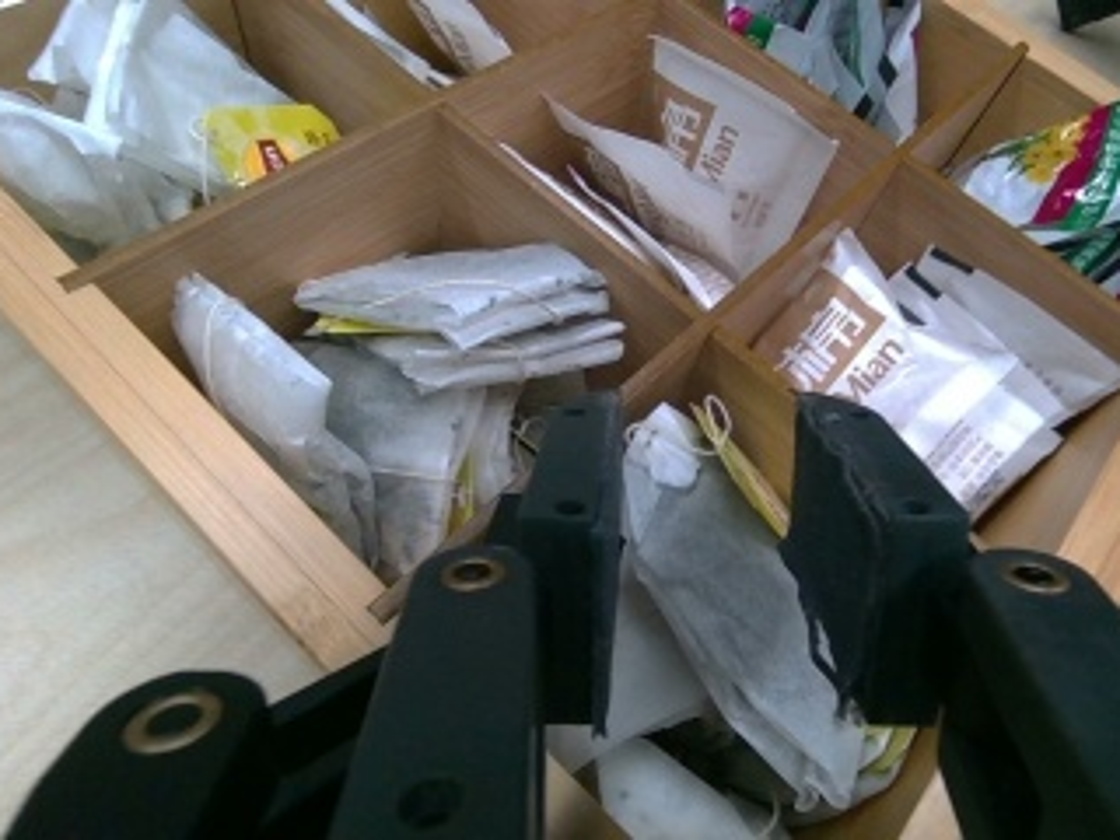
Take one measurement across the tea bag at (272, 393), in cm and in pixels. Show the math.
Physical size ≈ 4.8 cm
Edge pixels: (176, 289), (373, 503)
Size in the image = sqrt((373 - 176)^2 + (503 - 289)^2) = 291 px
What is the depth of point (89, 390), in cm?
10.6
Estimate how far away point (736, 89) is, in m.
0.174
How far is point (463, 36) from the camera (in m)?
0.185
